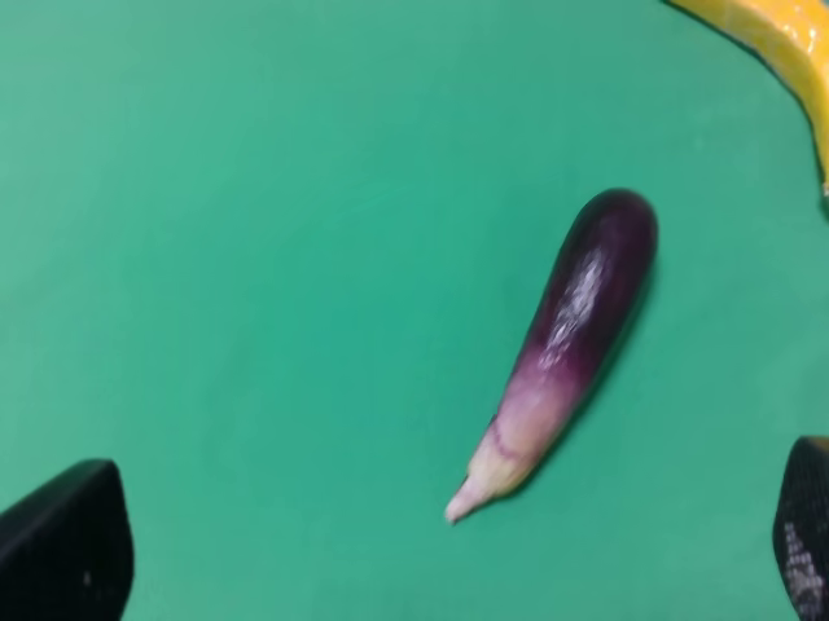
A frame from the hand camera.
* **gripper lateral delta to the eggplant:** 2.5 inches right
